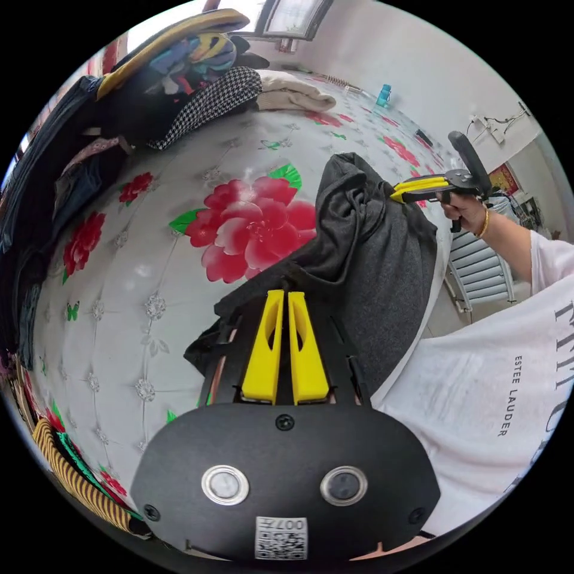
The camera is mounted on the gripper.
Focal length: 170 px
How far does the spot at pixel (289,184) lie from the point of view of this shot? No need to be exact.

28 cm

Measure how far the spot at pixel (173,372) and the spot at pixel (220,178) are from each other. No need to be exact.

33 cm

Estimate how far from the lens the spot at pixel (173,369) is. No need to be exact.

18 cm

